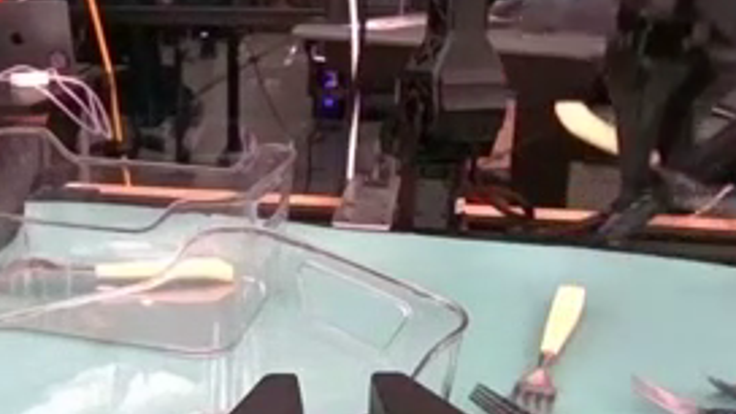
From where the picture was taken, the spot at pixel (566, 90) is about 113.0 cm away.
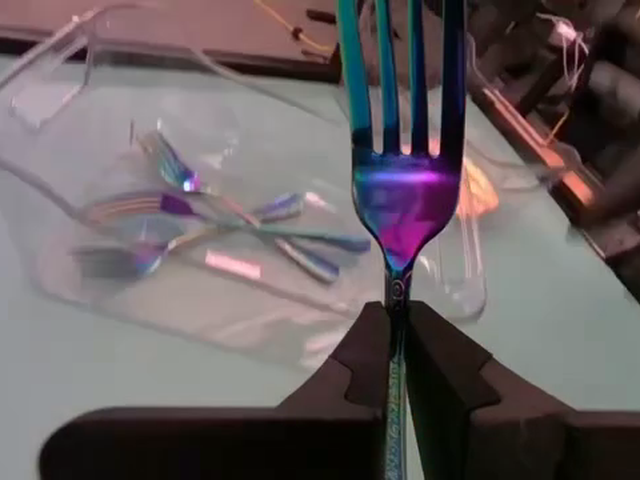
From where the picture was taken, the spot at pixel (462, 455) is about 6.0 cm away.
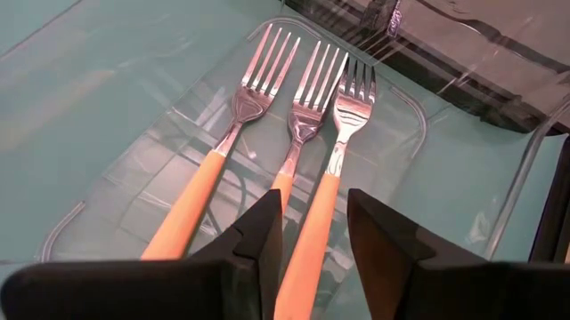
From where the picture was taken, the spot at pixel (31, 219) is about 15.2 cm away.
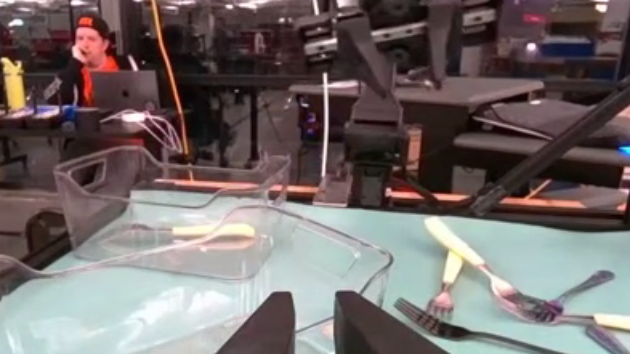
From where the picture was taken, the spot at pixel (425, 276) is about 57.5 cm away.
